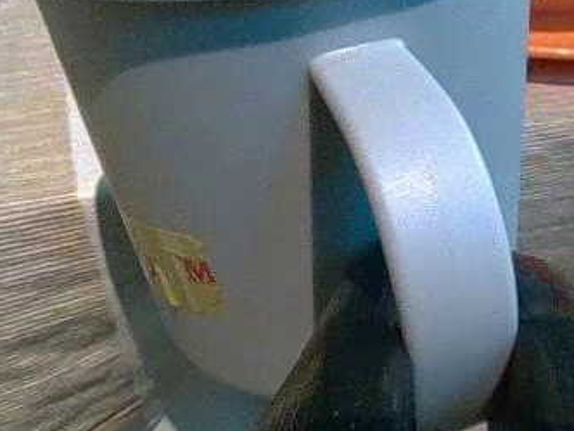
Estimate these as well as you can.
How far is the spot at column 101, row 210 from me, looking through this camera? 19.0 cm.
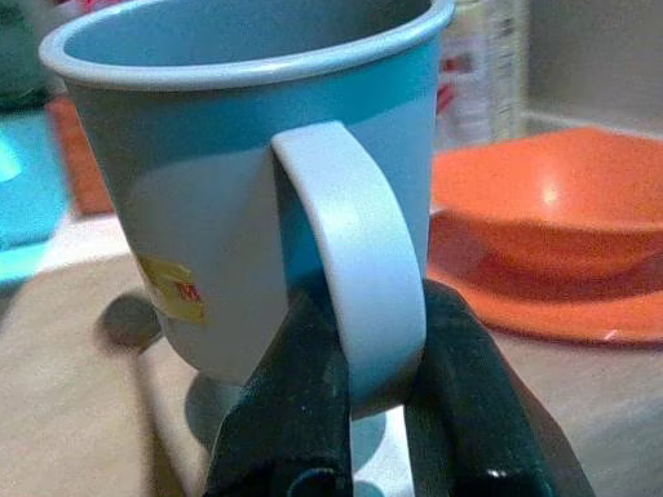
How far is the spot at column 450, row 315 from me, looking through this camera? 7.9 cm.
